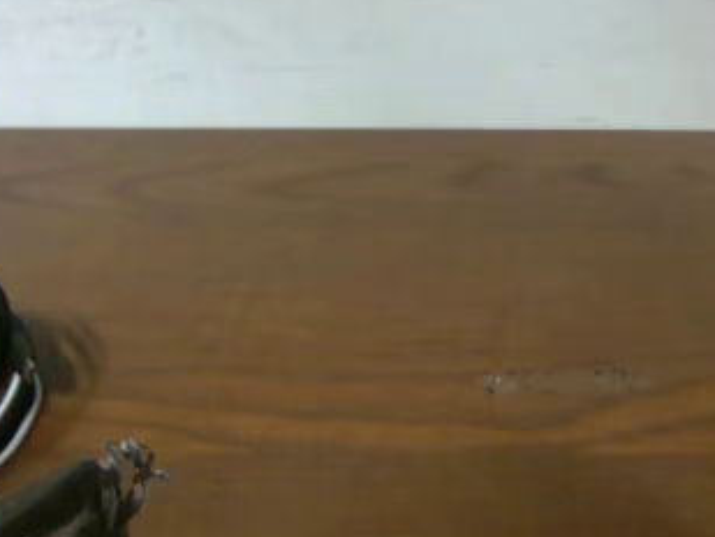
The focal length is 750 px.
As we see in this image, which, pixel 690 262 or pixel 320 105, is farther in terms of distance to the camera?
pixel 320 105

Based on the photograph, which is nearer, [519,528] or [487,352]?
[519,528]

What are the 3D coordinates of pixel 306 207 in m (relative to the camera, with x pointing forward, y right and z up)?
(0.515, -0.032, 0.041)

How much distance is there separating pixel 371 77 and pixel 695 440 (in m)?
0.390

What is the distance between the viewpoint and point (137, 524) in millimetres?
308

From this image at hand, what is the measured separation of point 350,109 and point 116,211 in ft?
0.656

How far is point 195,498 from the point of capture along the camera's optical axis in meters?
0.316

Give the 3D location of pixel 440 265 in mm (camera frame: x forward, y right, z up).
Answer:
(444, 50, 2)

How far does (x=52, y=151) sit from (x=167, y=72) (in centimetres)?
10.5

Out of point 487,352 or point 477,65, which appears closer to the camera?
point 487,352

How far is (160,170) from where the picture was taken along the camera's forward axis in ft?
1.875

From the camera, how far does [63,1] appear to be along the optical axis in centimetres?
60.2

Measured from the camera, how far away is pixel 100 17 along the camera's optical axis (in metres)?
0.604

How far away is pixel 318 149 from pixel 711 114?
318 mm

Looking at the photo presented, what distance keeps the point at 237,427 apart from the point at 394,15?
35.3 cm

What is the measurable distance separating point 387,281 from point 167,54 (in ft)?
0.983

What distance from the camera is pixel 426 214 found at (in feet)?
1.628

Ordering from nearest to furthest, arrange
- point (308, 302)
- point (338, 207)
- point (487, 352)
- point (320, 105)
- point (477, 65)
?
point (487, 352) < point (308, 302) < point (338, 207) < point (477, 65) < point (320, 105)

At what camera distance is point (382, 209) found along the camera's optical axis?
1.660 feet

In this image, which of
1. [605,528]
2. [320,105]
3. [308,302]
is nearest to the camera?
[605,528]

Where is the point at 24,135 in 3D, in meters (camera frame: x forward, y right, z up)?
(0.641, -0.261, 0.107)

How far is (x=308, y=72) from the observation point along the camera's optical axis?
604 mm

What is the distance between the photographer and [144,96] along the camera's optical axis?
0.636 m
